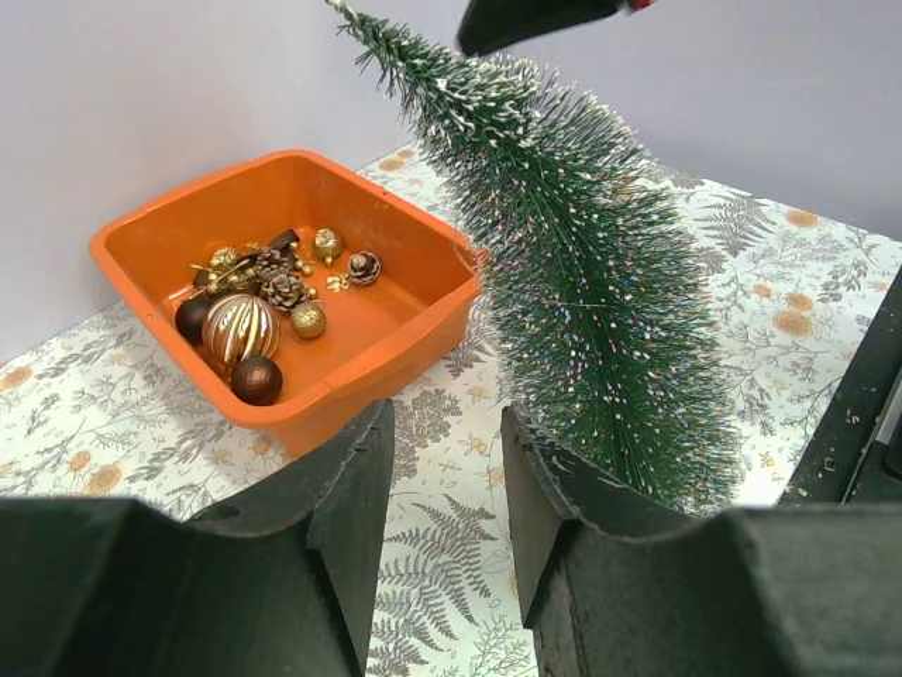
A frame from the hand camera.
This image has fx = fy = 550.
1. Looking at the image, does the gold striped ball at <243, 323> sit to the right of the end effector?
No.
2. What's the z-distance of the gold striped ball at <243, 323> from the camera? A rough figure will do. Tell me briefly.
Looks like 54 centimetres.
